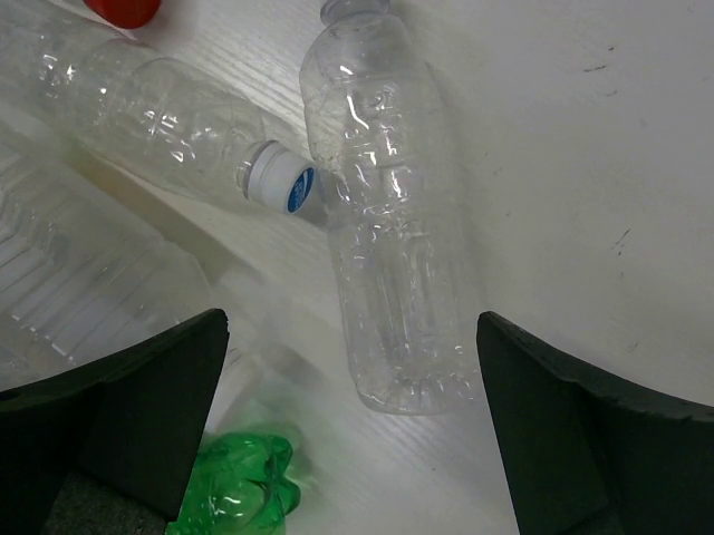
[request] For the log: distance between the surface at (227, 54) and the surface at (567, 346)? A rough figure will do. Answer in a sentence.
[reply] The vector from the surface at (227, 54) to the surface at (567, 346) has a length of 25 cm.
[request] Which is nearer to us in this shot, the surface at (22, 390) or the surface at (162, 145)? Answer in a sentence.
[reply] Comparing the surface at (22, 390) with the surface at (162, 145), the nearer to the camera is the surface at (22, 390).
[request] what is distance of the surface at (298, 493) to the camera
A rough figure will do. Answer in a sentence.
[reply] The camera sees the surface at (298, 493) at a depth of 25 cm.
[request] Depth-wise, which is further back, the surface at (500, 379) or the surface at (526, 214)? Answer in a sentence.
[reply] Comparing the surface at (526, 214) and the surface at (500, 379), the more distant object is the surface at (526, 214).
[request] What's the camera depth reading for the surface at (227, 54)? A rough figure will do. Tell me briefly.
[reply] The depth of the surface at (227, 54) is 25 cm.
[request] what is distance of the surface at (567, 346) to the camera
A rough figure will do. Answer in a sentence.
[reply] The range from the camera to the surface at (567, 346) is 23 cm.
[request] Any idea how far the surface at (500, 379) is from the surface at (162, 145)? A rough figure will do. Answer in a sentence.
[reply] The segment joining the surface at (500, 379) and the surface at (162, 145) has a length of 22 cm.
